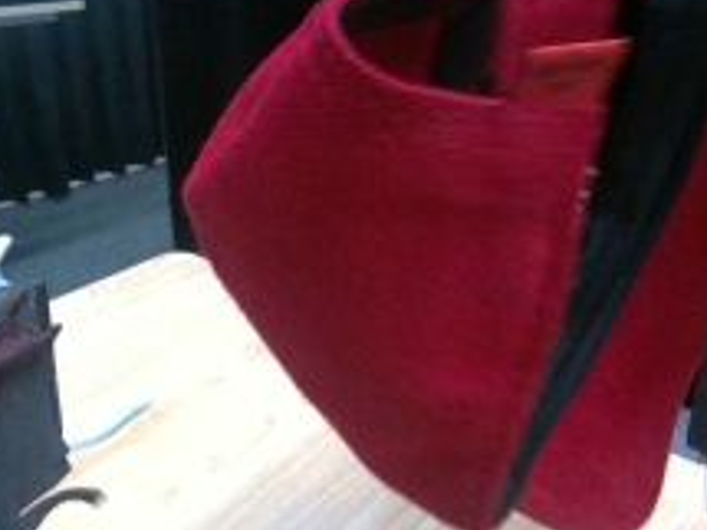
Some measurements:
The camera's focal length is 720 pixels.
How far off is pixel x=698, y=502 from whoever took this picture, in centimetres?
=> Approx. 42.4cm.
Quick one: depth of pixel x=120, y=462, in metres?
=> Approx. 0.423m.
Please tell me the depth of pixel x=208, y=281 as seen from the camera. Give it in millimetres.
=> Approx. 645mm.
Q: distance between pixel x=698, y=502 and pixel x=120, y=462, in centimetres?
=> Approx. 34.5cm.
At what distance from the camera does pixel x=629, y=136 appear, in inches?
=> Approx. 9.3in.
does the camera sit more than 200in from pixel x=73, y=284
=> No.
